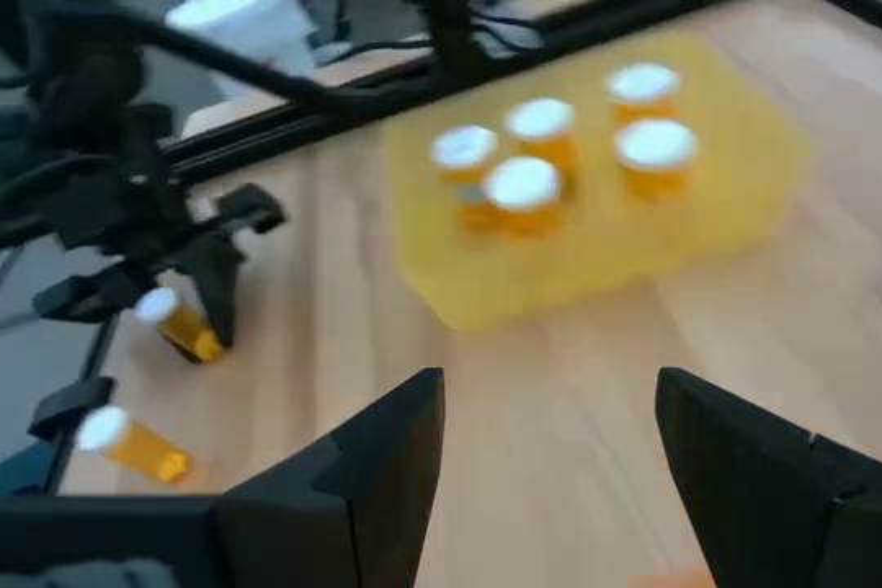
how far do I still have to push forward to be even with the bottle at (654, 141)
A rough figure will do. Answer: 25 centimeters forward.
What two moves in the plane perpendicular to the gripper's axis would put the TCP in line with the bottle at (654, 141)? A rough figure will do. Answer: It's 9 centimeters right and 3 centimeters up in the gripper's frame.
